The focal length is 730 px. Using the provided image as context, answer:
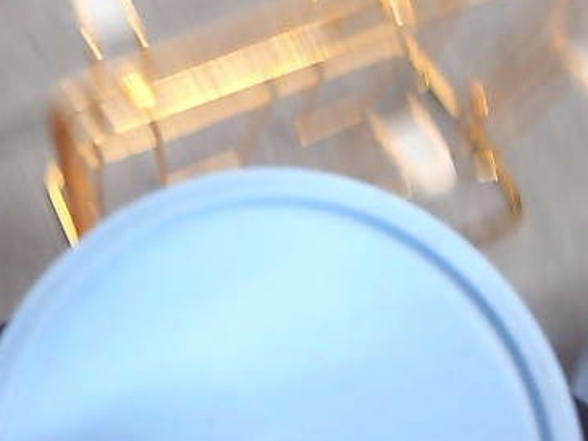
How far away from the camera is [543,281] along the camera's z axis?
40.7 cm

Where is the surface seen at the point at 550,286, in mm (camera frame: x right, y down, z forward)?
(135, 34, 407)

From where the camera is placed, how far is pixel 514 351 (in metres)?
0.078

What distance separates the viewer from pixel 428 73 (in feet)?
1.448

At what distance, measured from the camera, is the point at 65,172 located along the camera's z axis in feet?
0.849

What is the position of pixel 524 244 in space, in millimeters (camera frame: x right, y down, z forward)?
(124, 12, 413)

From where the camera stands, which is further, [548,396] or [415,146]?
[415,146]

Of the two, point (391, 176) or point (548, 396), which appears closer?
point (548, 396)

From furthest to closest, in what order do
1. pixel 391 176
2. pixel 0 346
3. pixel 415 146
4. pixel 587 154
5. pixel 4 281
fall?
pixel 587 154, pixel 391 176, pixel 4 281, pixel 415 146, pixel 0 346

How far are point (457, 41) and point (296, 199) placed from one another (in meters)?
0.406

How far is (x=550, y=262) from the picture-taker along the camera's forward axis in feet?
1.352

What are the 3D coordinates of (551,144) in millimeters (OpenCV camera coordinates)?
(149, -45, 440)

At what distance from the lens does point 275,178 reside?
0.076 metres

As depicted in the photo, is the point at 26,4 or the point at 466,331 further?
the point at 26,4

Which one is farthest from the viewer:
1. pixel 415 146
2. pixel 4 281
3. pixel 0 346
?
pixel 4 281

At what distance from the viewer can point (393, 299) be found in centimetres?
7.7

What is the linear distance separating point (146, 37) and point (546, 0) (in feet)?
0.845

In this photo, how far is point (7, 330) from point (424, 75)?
39.6 cm

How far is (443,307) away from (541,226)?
0.362 metres

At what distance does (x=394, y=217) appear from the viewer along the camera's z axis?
7.7 cm

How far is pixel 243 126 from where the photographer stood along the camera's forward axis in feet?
1.339

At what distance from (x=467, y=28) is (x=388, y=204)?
0.411 m

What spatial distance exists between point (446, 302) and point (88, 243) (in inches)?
1.46
